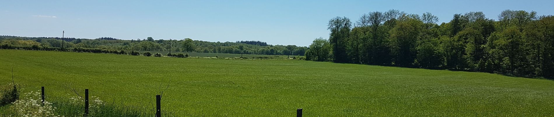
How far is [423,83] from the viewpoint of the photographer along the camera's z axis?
97.0ft

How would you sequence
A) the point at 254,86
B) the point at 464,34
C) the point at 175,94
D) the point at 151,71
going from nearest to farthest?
the point at 175,94, the point at 254,86, the point at 151,71, the point at 464,34

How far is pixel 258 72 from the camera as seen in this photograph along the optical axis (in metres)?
40.8

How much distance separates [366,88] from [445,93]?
5735 mm

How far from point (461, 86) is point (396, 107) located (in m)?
16.9

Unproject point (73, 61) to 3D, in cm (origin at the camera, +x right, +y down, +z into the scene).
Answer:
(-3155, 47, 4456)

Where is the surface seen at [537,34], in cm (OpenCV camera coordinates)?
(4254, -398, 4709)

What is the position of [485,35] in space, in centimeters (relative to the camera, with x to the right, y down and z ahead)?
(4393, -483, 6084)

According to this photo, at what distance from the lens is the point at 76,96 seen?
15.1 meters

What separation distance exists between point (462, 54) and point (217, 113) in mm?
65542

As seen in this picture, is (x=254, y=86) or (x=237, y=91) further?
(x=254, y=86)

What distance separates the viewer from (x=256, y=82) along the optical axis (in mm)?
27047

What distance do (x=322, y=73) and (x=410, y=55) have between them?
43.2 metres

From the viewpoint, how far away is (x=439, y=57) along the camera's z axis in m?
66.7

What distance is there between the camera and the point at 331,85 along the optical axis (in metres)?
26.1

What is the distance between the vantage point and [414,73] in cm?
4812

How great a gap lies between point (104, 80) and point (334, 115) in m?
20.9

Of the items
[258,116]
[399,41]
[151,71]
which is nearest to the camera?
[258,116]

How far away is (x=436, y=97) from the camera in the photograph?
1944 centimetres

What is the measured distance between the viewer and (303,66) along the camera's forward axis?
211 feet

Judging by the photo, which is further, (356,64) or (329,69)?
(356,64)

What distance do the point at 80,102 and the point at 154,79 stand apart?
61.0ft

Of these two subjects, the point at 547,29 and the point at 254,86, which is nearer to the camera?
the point at 254,86
